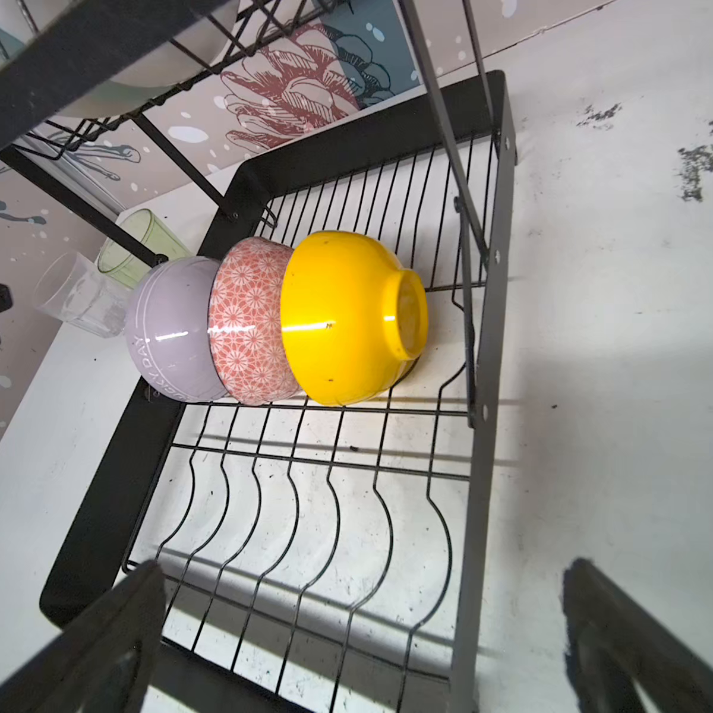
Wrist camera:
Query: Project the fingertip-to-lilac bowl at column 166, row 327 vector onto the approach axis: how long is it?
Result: 20.1 centimetres
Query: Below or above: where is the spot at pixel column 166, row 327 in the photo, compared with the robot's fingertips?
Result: above
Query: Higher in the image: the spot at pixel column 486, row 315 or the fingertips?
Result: the spot at pixel column 486, row 315
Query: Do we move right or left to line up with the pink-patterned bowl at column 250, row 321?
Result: left
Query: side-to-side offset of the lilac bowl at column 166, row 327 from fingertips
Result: left by 13.8 centimetres
